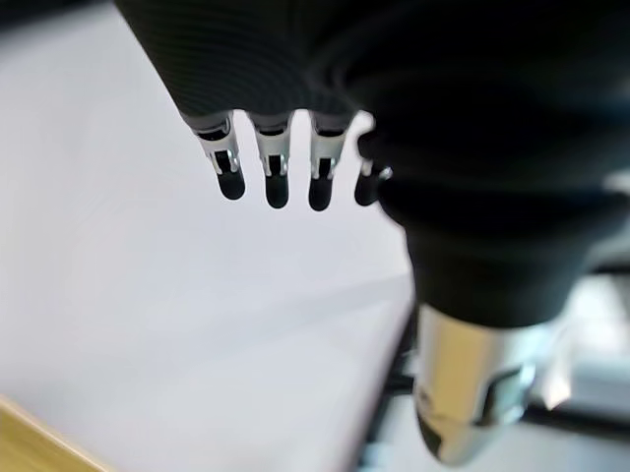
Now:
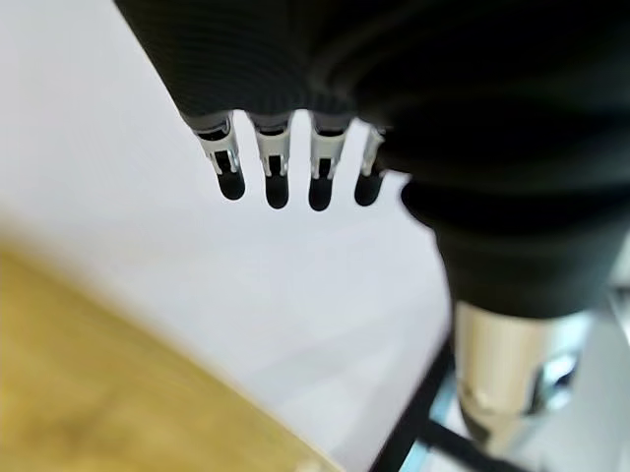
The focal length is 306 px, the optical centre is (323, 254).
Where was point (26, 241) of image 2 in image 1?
[12, 367]
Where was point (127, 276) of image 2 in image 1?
[79, 398]
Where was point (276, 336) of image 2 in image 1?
[186, 453]
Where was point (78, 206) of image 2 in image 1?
[58, 340]
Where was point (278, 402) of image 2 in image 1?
out of view
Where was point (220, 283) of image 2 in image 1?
[151, 406]
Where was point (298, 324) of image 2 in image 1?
[208, 442]
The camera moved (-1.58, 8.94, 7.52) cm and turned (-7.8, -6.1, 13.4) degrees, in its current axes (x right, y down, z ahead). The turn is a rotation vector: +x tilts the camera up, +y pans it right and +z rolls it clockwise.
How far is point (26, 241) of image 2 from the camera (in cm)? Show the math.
Match in image 1: (12, 367)
Lens distortion: small
With the camera's turn undone = (12, 367) rotated by (7.8, 6.1, -13.4) degrees = (109, 370)
Disparity in y = 370 − 241 = 129 px
Pixels from centre = 370 − 254 = 116 px
Depth = (focal length × move down − pixels from centre × move ahead) / disparity = (306 × 8.94 − 116 × 7.52) / 129 = (2735.64 − 872.32) / 129 = 1863.32 / 129 = 14.4 cm
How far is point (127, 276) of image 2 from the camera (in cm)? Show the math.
Match in image 1: (79, 398)
Lens distortion: small
With the camera's turn undone = (79, 398) rotated by (7.8, 6.1, -13.4) degrees = (170, 384)
Disparity in y = 384 − 276 = 108 px
Pixels from centre = 384 − 254 = 130 px
Depth = (focal length × move down − pixels from centre × move ahead) / disparity = (306 × 8.94 − 130 × 7.52) / 108 = (2735.64 − 977.6) / 108 = 1758.04 / 108 = 16.3 cm
